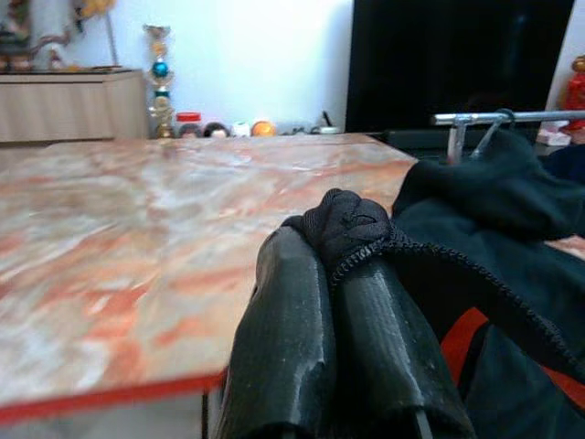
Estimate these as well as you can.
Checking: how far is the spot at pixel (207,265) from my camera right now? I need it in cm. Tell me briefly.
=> The range from the camera to the spot at pixel (207,265) is 38.4 centimeters.
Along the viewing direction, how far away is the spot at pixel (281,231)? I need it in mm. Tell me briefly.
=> Looking through the camera, the spot at pixel (281,231) is about 97 millimeters away.
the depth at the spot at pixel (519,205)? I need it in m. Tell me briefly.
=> The camera sees the spot at pixel (519,205) at a depth of 0.353 meters.
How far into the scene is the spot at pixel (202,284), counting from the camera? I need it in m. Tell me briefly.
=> Seen from the camera, the spot at pixel (202,284) lies at a depth of 0.352 meters.
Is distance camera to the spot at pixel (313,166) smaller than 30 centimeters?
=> no
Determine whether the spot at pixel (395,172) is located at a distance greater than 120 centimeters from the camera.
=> no
